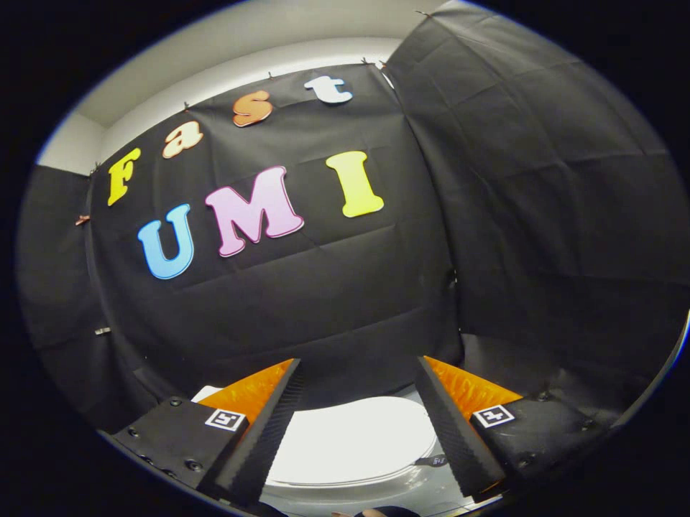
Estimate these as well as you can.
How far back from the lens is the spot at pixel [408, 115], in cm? 87.0 cm.
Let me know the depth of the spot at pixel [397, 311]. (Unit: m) 0.833 m.
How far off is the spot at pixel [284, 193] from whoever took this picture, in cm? 83.6 cm.
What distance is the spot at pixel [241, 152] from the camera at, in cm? 83.2 cm.
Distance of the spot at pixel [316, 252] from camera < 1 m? Yes.
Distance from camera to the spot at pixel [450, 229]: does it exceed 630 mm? Yes.
